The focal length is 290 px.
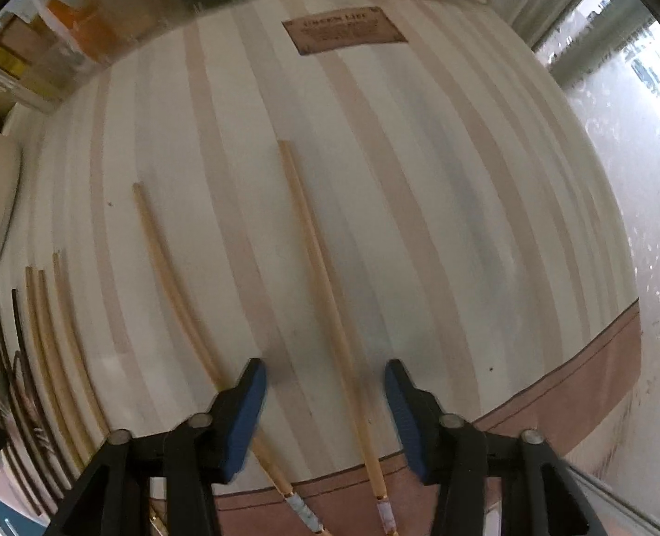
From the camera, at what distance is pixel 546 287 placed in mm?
131

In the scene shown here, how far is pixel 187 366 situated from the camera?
12.4 centimetres

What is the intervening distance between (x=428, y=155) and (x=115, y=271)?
0.597ft

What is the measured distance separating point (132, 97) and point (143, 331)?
0.164 metres

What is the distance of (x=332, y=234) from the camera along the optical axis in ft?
0.433

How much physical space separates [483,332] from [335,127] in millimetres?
130

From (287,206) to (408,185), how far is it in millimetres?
60

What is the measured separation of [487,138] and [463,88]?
0.040m

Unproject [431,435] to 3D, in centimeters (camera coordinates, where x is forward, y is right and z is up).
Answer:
(6.6, 2.9, -4.6)

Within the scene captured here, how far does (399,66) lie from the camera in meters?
0.145

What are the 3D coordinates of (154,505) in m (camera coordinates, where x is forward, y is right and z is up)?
(0.110, -0.115, -0.150)

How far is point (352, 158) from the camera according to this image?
0.448 feet

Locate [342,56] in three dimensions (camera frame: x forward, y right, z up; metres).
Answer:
(0.145, 0.008, 0.134)

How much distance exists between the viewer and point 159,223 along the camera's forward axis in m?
0.131

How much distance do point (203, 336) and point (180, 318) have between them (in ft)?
0.050

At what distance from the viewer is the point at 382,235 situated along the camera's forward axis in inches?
5.21

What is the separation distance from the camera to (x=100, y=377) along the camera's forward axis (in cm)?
12.1

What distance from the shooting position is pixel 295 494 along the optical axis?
116 mm
